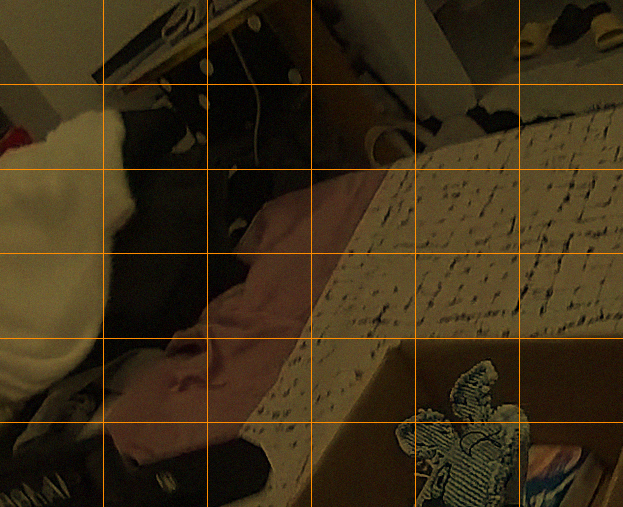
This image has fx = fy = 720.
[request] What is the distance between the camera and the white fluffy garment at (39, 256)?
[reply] 830 mm
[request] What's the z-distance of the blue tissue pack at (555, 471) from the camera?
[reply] 311 mm
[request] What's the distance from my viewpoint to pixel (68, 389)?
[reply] 821 mm
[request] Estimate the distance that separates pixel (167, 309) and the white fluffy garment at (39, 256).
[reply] 174 mm
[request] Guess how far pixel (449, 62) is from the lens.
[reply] 2010 mm
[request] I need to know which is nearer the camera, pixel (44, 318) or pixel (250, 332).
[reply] Pixel (250, 332)
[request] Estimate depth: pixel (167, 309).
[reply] 839 mm
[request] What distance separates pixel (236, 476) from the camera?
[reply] 173 mm
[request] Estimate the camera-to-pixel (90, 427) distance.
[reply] 806 mm
